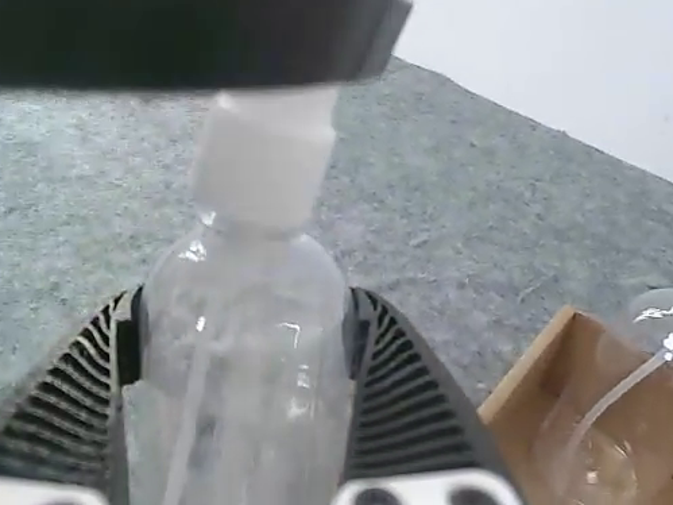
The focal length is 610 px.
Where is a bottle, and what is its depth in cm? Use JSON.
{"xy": [243, 384], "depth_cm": 12.0}
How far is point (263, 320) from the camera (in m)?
0.12
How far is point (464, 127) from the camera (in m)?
0.40
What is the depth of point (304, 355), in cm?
11.8
